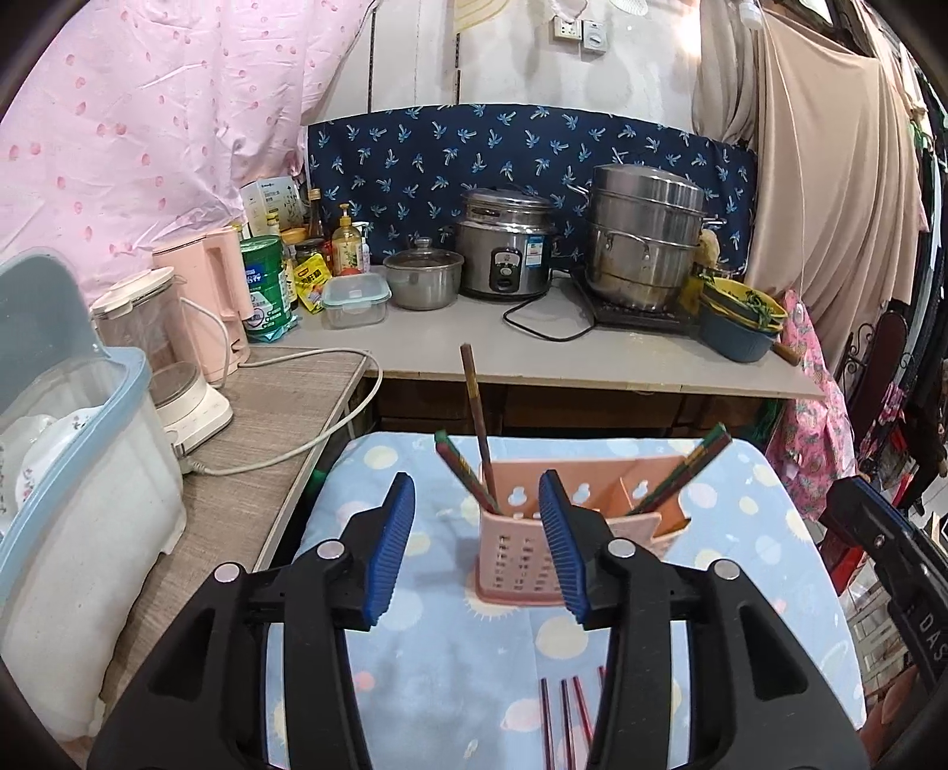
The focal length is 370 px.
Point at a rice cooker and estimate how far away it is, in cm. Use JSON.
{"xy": [507, 243], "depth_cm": 78.2}
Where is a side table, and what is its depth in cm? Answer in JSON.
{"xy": [249, 451], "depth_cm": 38.5}
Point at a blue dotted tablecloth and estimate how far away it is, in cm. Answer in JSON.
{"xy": [451, 664], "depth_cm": 25.7}
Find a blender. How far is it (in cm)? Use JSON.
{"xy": [172, 356], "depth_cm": 44.9}
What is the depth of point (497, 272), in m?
0.814
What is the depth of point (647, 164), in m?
0.870
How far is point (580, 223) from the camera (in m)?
1.035
